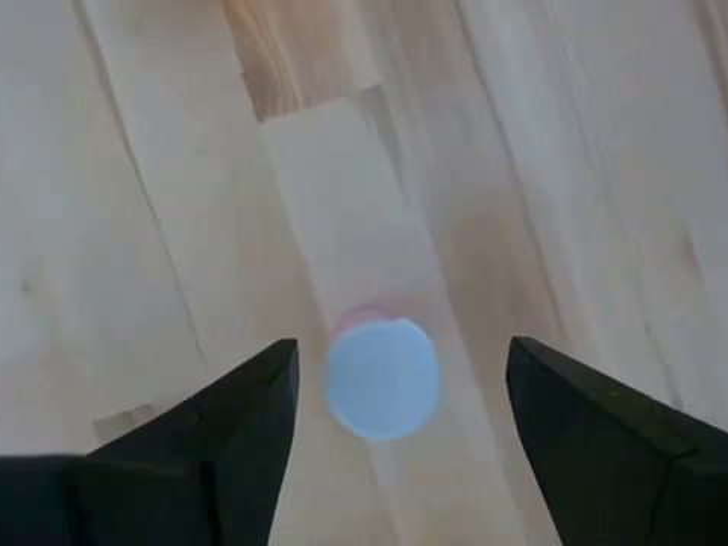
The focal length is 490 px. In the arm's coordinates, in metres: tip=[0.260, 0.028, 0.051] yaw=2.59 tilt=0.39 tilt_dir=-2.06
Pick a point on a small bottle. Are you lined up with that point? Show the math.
Small bottle: at (381, 387)
Spot straight below the gripper: (407, 361)
Gap right in the image ≈ -0.006 m
Gap up in the image ≈ -0.006 m
Image right, in the arm's axes = (cos(yaw), sin(yaw)) = (cos(2.59), sin(2.59)) = (-0.852, 0.524)
Image up, in the arm's axes = (-sin(yaw), cos(yaw)) = (-0.524, -0.852)
Move = gap right × image right + gap up × image up = -0.006 × (-0.852, 0.524) + (-0.006) × (-0.524, -0.852) = (0.008, 0.002) m
Goal = tip + move = (0.260, 0.028) + (0.008, 0.002) = (0.268, 0.030) m
Distance to move = √(0.008² + 0.002²) = 0.008 m
Lined up (within 0.02 m)? 0.008 < 0.02, so yes
